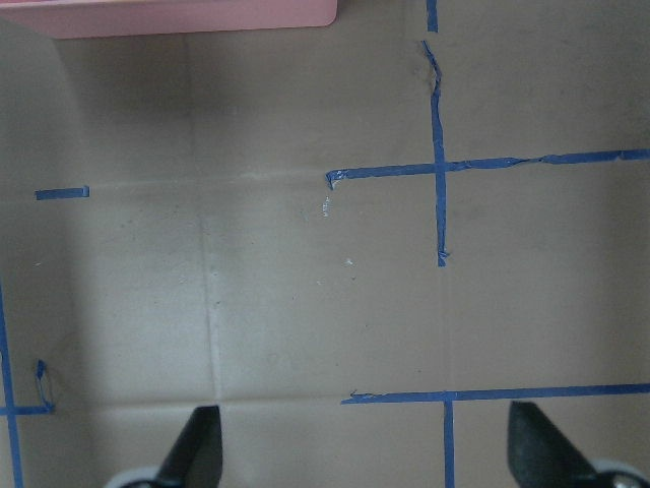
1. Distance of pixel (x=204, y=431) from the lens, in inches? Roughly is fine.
5 inches
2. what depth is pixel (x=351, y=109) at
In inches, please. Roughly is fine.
19 inches
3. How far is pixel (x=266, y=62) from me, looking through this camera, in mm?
484 millimeters
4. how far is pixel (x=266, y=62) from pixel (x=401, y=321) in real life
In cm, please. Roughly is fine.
30 centimeters
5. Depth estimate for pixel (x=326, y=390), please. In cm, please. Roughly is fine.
51 centimeters
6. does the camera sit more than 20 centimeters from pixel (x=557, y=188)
yes
